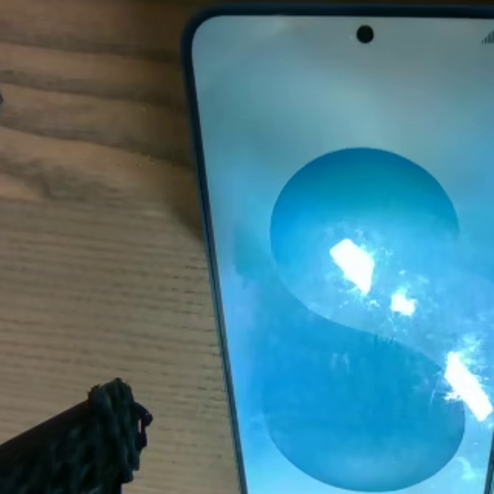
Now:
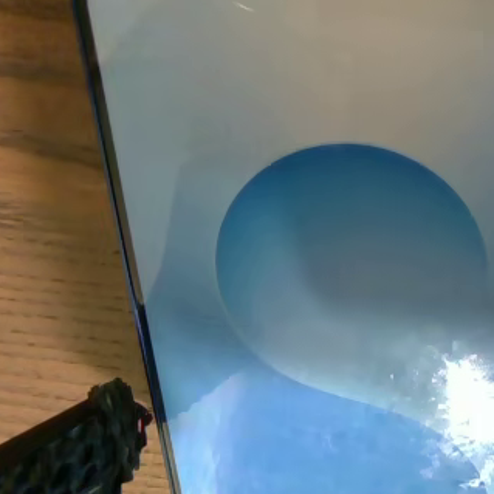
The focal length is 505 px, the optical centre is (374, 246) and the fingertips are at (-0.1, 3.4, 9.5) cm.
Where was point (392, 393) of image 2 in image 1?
[393, 326]
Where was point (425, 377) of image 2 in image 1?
[417, 314]
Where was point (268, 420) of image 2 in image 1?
[302, 346]
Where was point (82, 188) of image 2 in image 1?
[173, 179]
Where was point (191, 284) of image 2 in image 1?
[252, 245]
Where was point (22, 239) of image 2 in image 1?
[126, 215]
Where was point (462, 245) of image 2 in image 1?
[442, 218]
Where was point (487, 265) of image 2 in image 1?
[459, 233]
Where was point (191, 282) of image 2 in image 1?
[252, 244]
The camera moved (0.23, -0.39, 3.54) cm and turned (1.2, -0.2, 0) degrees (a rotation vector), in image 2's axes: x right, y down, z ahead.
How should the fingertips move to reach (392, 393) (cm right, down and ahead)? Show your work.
In image 1: (393, 326)
Lens distortion: small
With the camera's turn undone = (393, 326) rotated by (-1.2, 0.2, 0) degrees = (395, 337)
Disparity in y = 337 - 393 = -56 px
Pixels from centre = 337 - 246 = 91 px
Depth = (focal length * move down - pixels from centre * move ahead) / disparity = (505 * (-0.39) - 91 * 3.54) / (-56) = (-196.95 - 322.14) / (-56) = -519.09 / (-56) = 9.3 cm
Right of the camera = (x - centre x) * depth / focal length = (392 - 374) * 9.3 / 505 = 0.3 cm
Down from the camera = (y - centre y) * depth / focal length = (393 - 246) * 9.3 / 505 = 2.7 cm
Offset = (right, down, depth) - fingertips = (0.3, 2.7, 9.3) - (-0.1, 3.4, 9.5) = (0.4, -0.7, -0.2) cm
Between the fingers? yes
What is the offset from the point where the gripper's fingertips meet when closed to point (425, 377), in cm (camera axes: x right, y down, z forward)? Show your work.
In image 1: (417, 314)
Lens distortion: small
With the camera's turn undone = (417, 314) rotated by (-1.2, 0.2, 0) degrees = (419, 325)
Disparity in y = 325 - 377 = -52 px
Pixels from centre = 325 - 246 = 79 px
Depth = (focal length * move down - pixels from centre * move ahead) / disparity = (505 * (-0.39) - 79 * 3.54) / (-52) = (-196.95 - 279.66) / (-52) = -476.61 / (-52) = 9.2 cm
Right of the camera = (x - centre x) * depth / focal length = (425 - 374) * 9.2 / 505 = 0.9 cm
Down from the camera = (y - centre y) * depth / focal length = (377 - 246) * 9.2 / 505 = 2.4 cm
Offset = (right, down, depth) - fingertips = (0.9, 2.4, 9.2) - (-0.1, 3.4, 9.5) = (1.0, -1.0, -0.3) cm
Between the fingers? maybe
